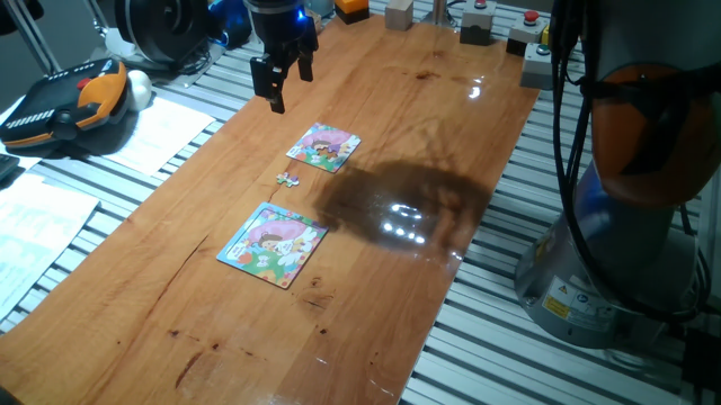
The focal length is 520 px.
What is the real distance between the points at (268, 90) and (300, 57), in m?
0.119
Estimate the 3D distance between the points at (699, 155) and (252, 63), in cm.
55.0
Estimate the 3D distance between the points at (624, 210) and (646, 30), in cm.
18.2
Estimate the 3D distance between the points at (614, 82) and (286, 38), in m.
0.431
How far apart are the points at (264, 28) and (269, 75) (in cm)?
6.4
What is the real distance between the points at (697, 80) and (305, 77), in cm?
56.8
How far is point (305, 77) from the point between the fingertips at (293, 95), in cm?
4.3
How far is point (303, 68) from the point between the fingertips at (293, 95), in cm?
4.9
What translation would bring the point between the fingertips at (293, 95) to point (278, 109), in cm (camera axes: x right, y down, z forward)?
-1.7, 3.1, -4.0
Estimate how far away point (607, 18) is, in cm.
48.5
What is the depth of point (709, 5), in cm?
44.1
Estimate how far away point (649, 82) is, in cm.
47.4
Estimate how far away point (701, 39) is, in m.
0.450
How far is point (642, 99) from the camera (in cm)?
48.2
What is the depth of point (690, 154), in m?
0.482
